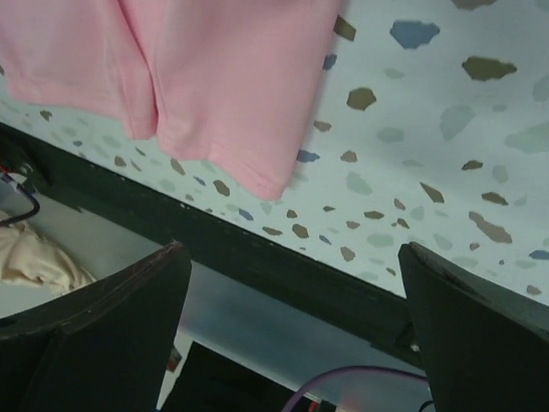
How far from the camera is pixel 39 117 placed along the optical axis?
365 millimetres

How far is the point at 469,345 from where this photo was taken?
0.086m

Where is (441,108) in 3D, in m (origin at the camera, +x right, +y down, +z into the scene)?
(0.075, -0.044, 0.172)

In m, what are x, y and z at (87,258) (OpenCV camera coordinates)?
(-0.322, 0.091, 0.699)

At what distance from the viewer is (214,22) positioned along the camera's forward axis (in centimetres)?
19.3

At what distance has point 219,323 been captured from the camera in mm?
641

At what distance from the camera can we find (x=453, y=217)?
0.733 ft

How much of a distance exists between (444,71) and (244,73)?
102 millimetres

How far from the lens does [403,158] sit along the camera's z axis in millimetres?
206

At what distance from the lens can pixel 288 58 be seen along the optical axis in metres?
0.189

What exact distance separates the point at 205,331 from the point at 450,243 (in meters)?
0.575

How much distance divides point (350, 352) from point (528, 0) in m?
0.421

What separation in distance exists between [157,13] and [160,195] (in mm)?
198

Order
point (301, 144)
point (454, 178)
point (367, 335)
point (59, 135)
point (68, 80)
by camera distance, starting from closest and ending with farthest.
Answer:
point (454, 178)
point (301, 144)
point (68, 80)
point (59, 135)
point (367, 335)

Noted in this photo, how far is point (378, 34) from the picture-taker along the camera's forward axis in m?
0.159

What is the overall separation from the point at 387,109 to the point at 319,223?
124mm

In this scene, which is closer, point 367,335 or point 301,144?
point 301,144

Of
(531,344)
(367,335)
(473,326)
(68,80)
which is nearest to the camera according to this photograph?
(531,344)

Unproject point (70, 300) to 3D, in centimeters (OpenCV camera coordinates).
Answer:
(-4.5, 2.1, 9.0)

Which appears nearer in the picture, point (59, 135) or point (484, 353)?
point (484, 353)

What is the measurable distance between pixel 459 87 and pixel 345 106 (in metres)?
0.055

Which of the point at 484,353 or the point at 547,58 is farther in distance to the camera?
the point at 547,58

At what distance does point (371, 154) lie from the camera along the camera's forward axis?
214 millimetres
